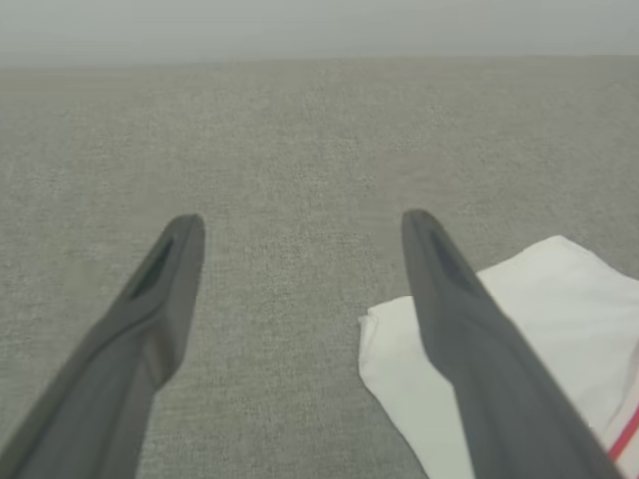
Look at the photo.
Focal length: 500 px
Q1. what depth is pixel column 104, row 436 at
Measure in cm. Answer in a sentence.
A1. Pixel column 104, row 436 appears at a camera distance of 6.6 cm.

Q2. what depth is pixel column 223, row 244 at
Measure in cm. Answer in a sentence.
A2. Pixel column 223, row 244 appears at a camera distance of 25.0 cm.

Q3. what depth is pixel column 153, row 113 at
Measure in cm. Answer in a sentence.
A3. Pixel column 153, row 113 appears at a camera distance of 33.0 cm.

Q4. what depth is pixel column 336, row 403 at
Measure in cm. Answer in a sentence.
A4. Pixel column 336, row 403 appears at a camera distance of 20.4 cm.

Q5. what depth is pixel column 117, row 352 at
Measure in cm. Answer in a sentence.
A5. Pixel column 117, row 352 appears at a camera distance of 7.4 cm.

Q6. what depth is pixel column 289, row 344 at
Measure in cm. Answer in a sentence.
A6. Pixel column 289, row 344 appears at a camera distance of 21.8 cm.

